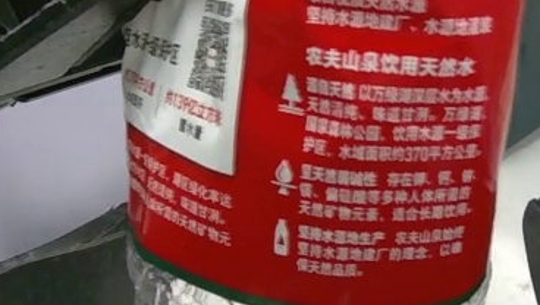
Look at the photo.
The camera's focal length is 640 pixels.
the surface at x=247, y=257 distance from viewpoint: 0.085 m
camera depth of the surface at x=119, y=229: 0.123 m
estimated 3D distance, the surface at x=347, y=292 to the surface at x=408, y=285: 0.008 m
